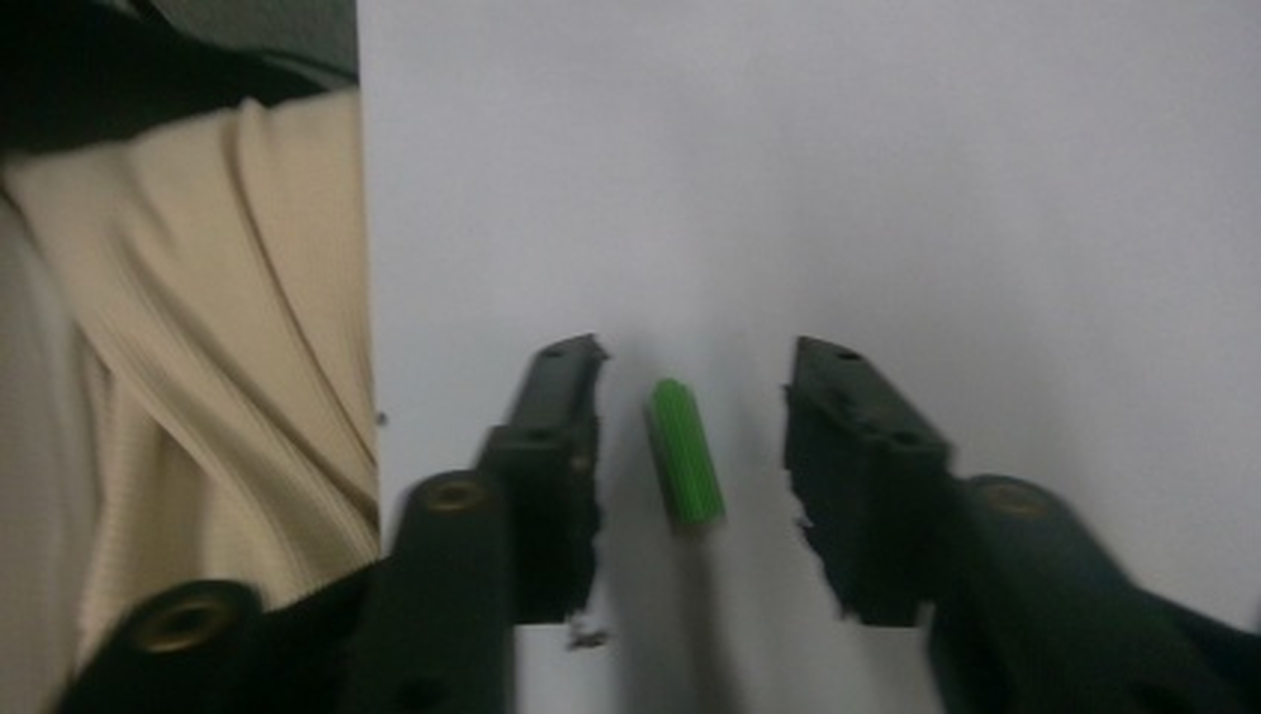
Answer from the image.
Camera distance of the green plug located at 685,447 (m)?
Approximately 0.115 meters.
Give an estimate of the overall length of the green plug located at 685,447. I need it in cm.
I make the green plug located at 685,447 about 2.7 centimeters.
